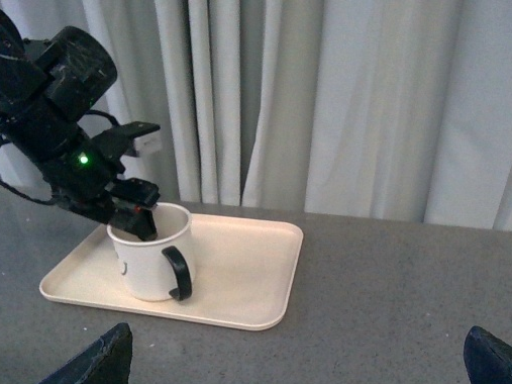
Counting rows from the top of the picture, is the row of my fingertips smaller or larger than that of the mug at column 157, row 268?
The row number is larger for the fingertips.

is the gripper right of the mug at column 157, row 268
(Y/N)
Y

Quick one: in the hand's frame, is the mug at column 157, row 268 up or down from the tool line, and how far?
The up/down offset of the mug at column 157, row 268 from the tool axis, in the gripper's own frame, is 17.2cm down.

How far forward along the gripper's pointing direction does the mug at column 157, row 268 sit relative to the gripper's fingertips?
The approach-axis offset between the TCP and the mug at column 157, row 268 is 29.5cm.

